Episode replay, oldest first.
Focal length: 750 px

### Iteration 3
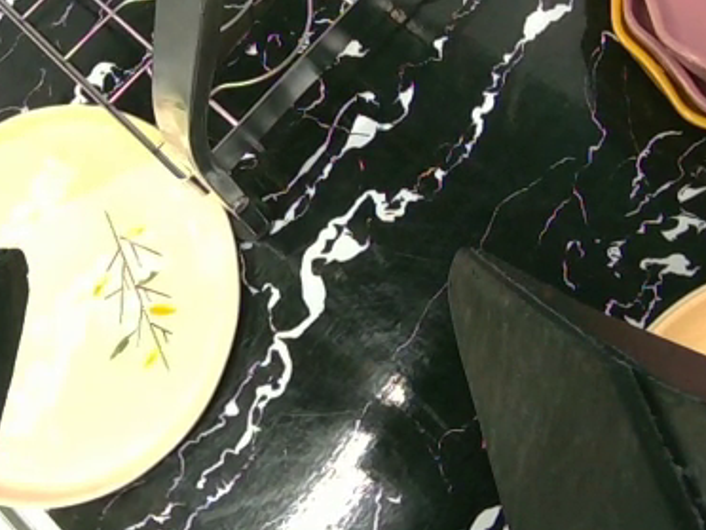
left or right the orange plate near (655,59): right

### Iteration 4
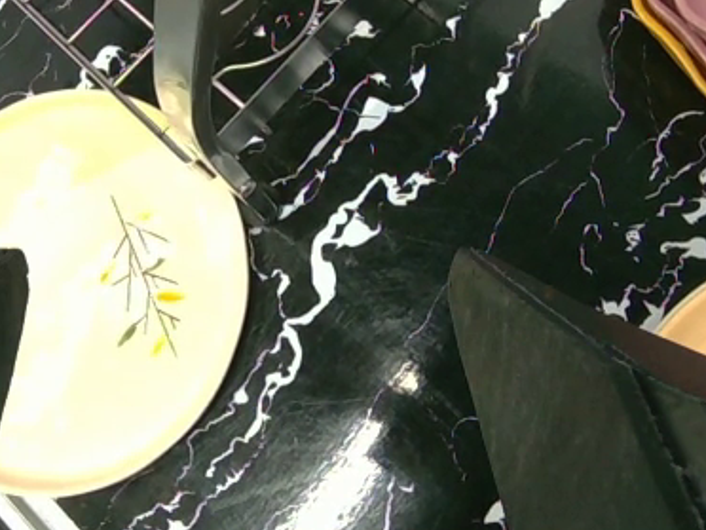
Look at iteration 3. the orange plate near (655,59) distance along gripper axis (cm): 17.8
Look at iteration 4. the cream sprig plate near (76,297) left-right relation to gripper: left
